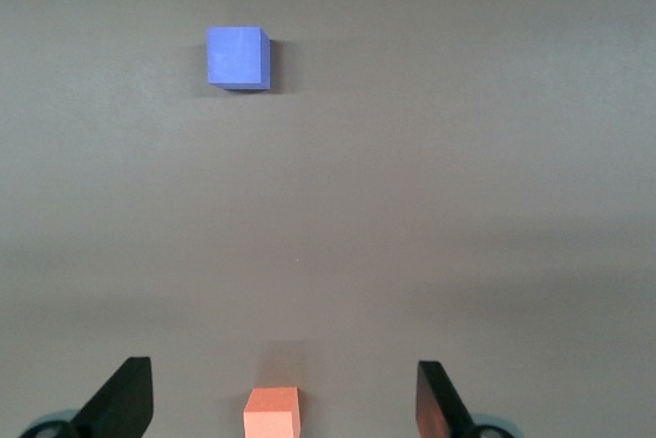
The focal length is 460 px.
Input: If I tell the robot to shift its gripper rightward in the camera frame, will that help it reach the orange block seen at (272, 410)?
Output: no
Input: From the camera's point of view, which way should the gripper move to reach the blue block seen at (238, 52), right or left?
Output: left
